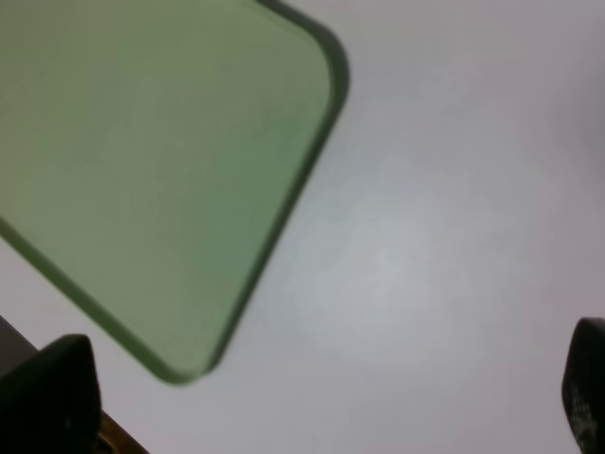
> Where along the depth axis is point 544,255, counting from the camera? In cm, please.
Approx. 30.0 centimeters.
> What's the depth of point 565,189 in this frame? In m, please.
Approx. 0.290 meters.
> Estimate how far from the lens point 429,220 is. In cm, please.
Approx. 32.5 centimeters.
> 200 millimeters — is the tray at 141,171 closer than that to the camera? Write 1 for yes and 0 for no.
0
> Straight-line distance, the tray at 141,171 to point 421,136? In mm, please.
Approx. 206 millimeters.
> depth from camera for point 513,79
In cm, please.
Approx. 29.4 centimeters.
